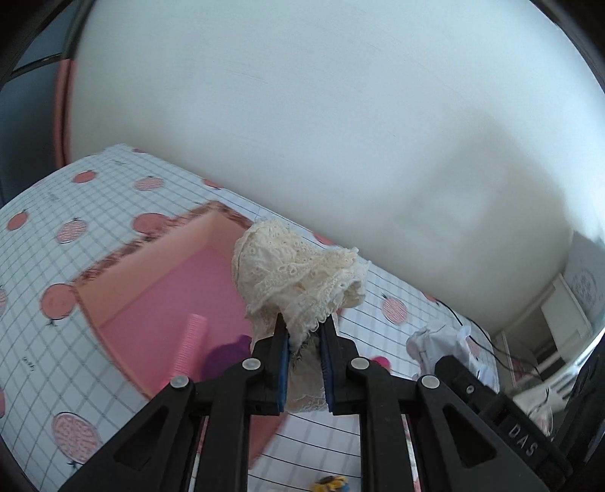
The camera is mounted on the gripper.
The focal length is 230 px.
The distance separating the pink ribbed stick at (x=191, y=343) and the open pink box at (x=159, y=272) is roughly 4.5 inches.
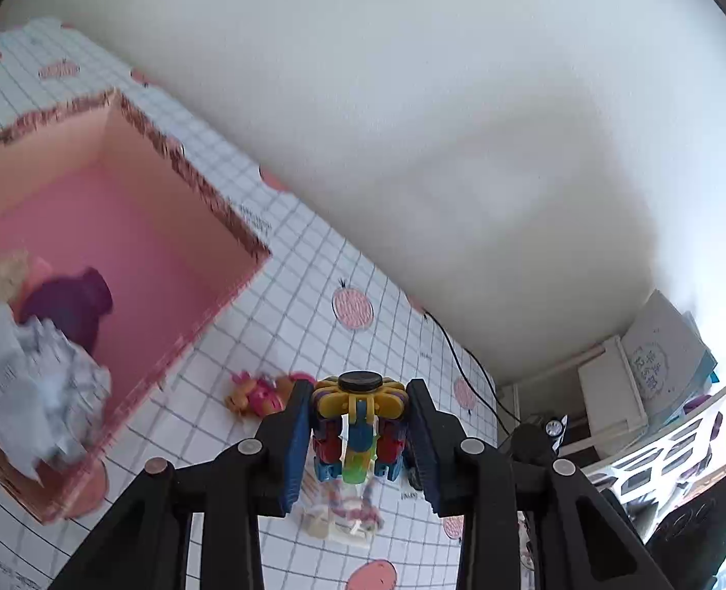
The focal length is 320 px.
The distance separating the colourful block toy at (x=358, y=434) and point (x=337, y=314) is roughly 10.8 inches.
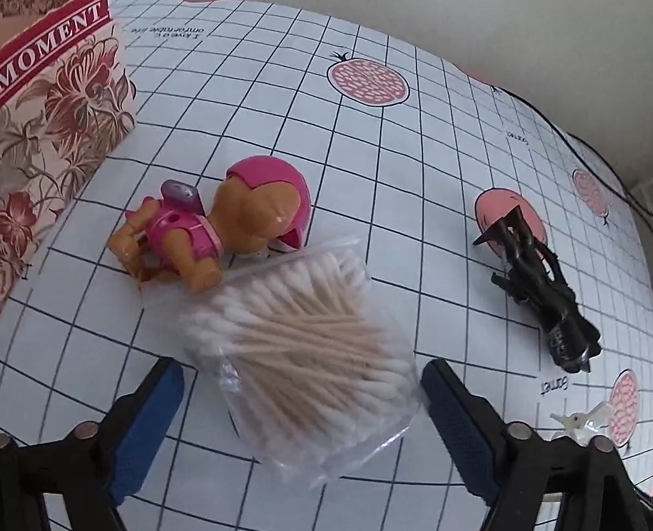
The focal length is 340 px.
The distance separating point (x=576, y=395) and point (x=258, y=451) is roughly 7.6 inches.
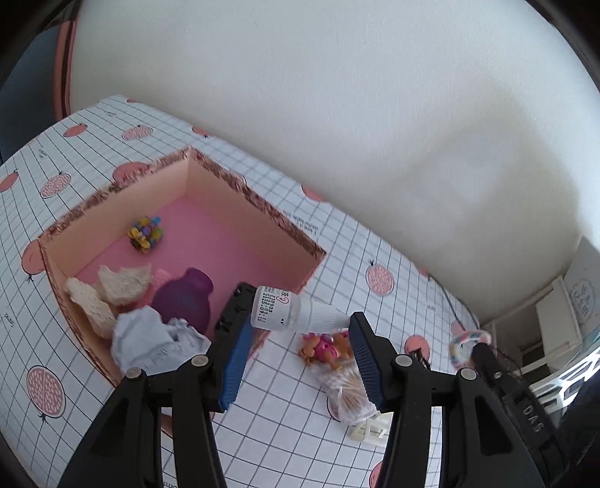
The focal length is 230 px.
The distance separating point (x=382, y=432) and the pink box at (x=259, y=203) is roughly 13.4 inches.
